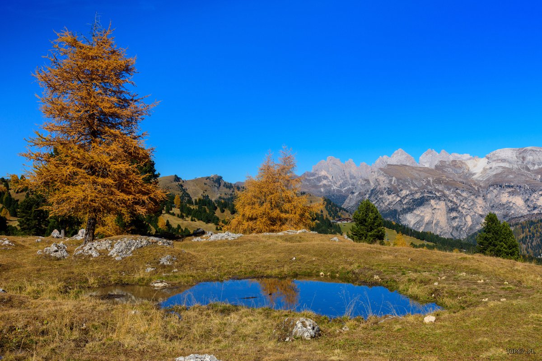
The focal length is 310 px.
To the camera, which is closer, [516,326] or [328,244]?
[516,326]

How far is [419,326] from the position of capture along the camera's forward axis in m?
10.6

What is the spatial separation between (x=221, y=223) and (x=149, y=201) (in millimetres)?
25413

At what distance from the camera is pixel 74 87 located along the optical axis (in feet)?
83.9

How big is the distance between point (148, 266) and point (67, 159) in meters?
11.4

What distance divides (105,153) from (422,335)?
83.2ft

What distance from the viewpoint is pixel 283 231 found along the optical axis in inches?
1702

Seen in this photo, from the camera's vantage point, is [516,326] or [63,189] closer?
[516,326]

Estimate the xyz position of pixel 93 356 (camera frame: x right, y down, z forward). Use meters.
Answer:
(-4.77, 4.72, 8.34)

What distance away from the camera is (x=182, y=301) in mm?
15273

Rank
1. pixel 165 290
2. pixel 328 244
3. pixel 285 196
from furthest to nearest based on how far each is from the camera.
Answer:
pixel 285 196 → pixel 328 244 → pixel 165 290

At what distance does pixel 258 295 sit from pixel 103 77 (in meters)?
22.6

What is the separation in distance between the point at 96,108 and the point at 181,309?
19.9m

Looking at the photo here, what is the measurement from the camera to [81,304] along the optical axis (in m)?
12.6

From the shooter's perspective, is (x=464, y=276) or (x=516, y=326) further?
(x=464, y=276)

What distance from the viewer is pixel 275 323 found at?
39.4 feet

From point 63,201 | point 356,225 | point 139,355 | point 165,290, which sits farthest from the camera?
point 356,225

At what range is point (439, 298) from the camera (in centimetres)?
1555

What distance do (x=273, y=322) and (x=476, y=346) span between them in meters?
6.72

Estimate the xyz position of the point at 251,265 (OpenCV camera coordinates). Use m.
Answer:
(-1.48, 6.39, 23.33)

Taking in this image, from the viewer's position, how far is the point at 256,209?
46.2m

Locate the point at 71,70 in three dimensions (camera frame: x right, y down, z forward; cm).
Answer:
(-1650, -912, 2564)

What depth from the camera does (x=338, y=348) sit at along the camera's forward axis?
9.10 meters
